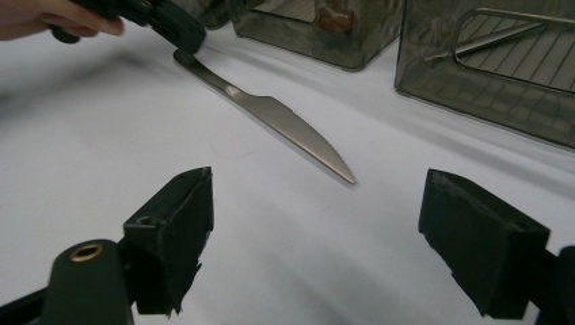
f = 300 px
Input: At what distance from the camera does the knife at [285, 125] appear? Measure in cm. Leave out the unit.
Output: 19.5
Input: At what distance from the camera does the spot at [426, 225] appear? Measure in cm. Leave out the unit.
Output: 9.3
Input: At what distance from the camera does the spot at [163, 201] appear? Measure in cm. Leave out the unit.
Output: 7.0
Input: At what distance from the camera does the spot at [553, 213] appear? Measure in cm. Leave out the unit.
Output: 13.1
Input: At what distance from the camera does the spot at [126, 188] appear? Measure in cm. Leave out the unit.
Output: 18.5
